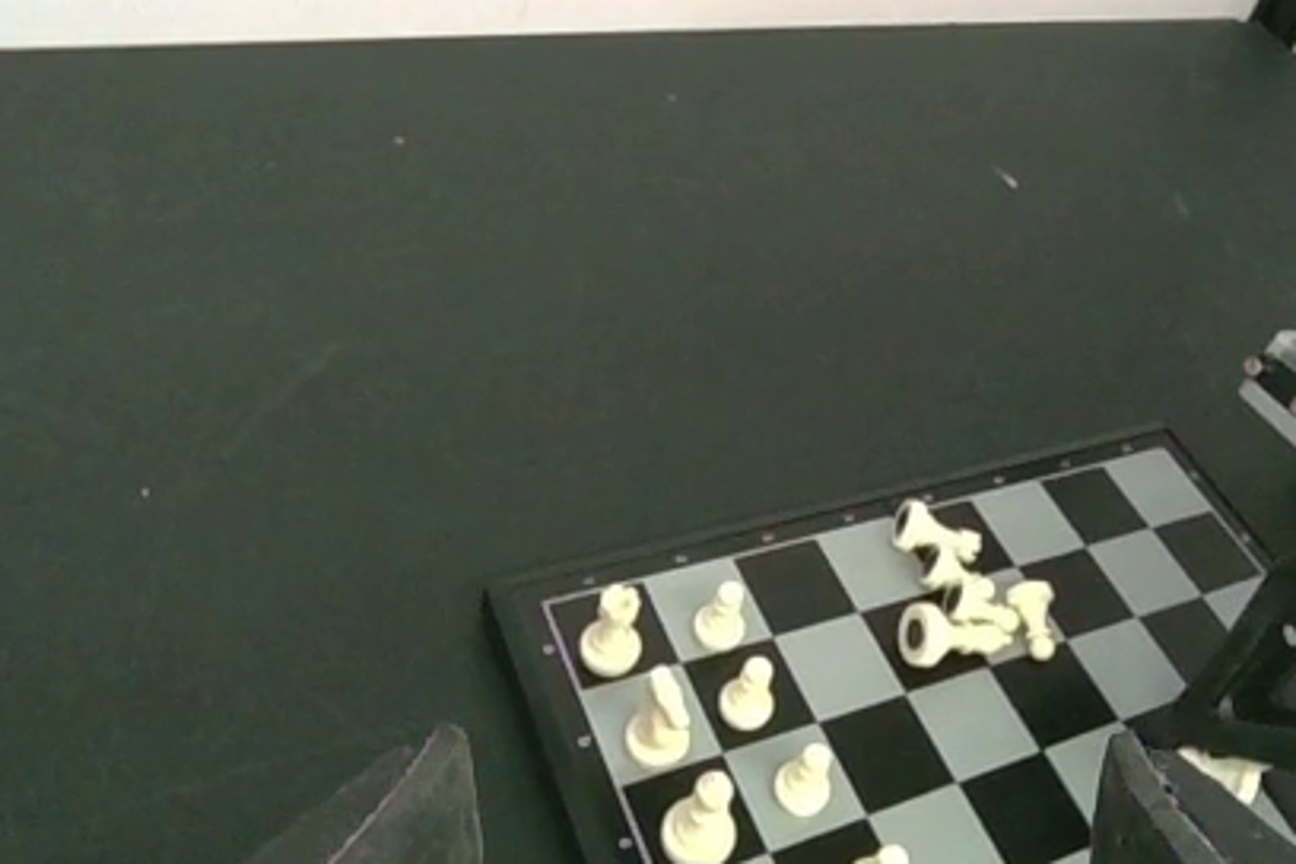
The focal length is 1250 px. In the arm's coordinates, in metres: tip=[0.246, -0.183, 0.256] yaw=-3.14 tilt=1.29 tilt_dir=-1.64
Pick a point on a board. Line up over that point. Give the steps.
Board: pixel (964, 757)
Spot straight below the gripper: below the picture
Offset right in the picture ≈ 0.107 m
Offset up in the picture ≈ 0.152 m
Picture right, in the arm's axes = (cos(yaw), sin(yaw)) = (cos(-3.14), sin(-3.14)) = (-1.000, -0.002)
Picture up, in the arm's axes = (-sin(yaw), cos(yaw)) = (0.002, -1.000)
Move = offset right × picture right + offset up × picture up = 0.107 × (-1.000, -0.002) + 0.152 × (0.002, -1.000) = (-0.107, -0.152) m
Target = tip + move = (0.246, -0.183) + (-0.107, -0.152) = (0.139, -0.335) m
Length of the move = √((-0.107)² + (-0.152)²) = 0.186 m
Lined up before moving (within 0.02 m)? 0.186 ≥ 0.02, so no
